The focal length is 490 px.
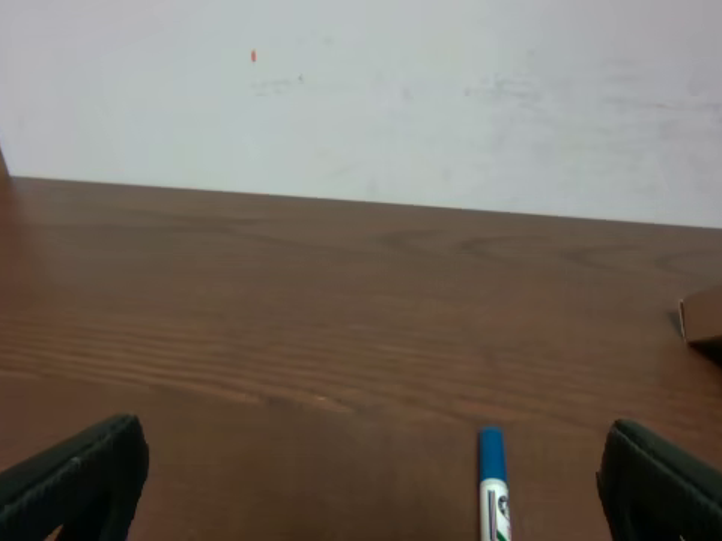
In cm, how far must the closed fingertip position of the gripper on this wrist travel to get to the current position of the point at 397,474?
20.9

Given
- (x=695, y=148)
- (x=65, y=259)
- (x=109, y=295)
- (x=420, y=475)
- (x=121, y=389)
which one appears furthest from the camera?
(x=695, y=148)

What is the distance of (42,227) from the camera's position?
55.3 cm

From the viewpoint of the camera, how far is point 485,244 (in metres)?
0.536

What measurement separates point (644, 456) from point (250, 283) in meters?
0.411

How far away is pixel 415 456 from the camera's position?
29.6 centimetres

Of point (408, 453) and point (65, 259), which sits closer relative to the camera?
point (408, 453)

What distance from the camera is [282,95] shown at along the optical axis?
0.575 metres

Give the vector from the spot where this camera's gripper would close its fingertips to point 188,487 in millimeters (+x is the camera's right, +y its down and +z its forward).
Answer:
(-97, 88, 179)

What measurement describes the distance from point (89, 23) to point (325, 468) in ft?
1.865

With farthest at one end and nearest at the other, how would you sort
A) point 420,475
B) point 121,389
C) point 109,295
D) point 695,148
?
point 695,148, point 109,295, point 121,389, point 420,475

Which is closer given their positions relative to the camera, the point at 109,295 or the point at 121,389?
the point at 121,389

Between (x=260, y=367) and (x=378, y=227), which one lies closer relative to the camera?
(x=260, y=367)

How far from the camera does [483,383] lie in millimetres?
351

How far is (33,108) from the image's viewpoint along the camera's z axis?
2.058ft

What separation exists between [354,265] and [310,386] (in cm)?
17.4

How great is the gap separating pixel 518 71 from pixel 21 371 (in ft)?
1.759

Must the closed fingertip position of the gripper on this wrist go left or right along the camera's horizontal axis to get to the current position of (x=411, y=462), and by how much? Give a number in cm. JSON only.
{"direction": "right", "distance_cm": 3.0}

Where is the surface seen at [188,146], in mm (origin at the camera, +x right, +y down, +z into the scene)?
(-219, -158, 624)

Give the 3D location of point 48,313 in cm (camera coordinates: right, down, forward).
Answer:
(-26.3, 3.6, 41.4)

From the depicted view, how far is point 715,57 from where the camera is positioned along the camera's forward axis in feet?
1.623

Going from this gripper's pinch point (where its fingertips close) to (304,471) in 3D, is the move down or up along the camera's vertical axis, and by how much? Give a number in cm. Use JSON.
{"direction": "down", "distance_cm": 8.4}

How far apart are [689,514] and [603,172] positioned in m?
0.576

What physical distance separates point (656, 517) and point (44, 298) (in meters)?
0.485

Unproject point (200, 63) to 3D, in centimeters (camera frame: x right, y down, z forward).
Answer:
(-18.6, -24.1, 57.0)

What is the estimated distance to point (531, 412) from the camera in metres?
0.328

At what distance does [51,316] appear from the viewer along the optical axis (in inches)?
16.21
